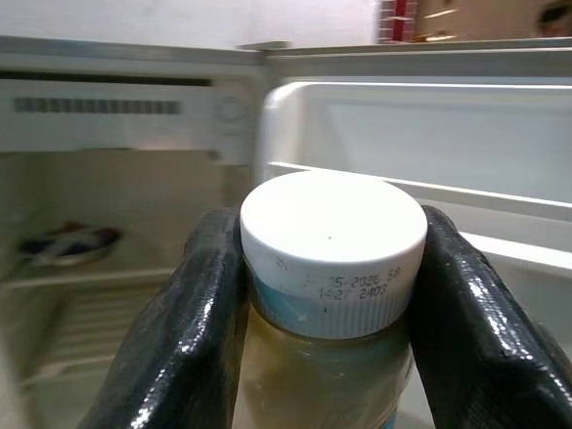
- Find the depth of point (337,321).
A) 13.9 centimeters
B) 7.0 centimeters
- B
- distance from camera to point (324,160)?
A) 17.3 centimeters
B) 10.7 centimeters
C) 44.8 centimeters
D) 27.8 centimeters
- C
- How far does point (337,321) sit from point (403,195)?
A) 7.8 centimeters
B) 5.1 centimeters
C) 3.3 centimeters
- C
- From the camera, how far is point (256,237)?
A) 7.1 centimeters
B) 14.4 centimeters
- A
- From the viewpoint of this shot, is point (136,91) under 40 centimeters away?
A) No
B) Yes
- A
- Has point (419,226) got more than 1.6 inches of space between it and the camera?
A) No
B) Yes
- B
